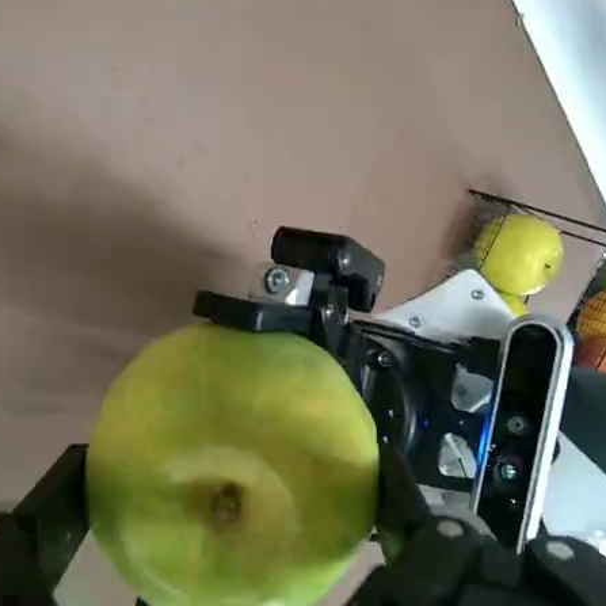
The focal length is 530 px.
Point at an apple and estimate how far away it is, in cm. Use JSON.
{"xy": [231, 465], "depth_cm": 12.2}
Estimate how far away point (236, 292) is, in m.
0.54
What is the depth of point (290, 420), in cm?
12.3
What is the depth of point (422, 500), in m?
0.11
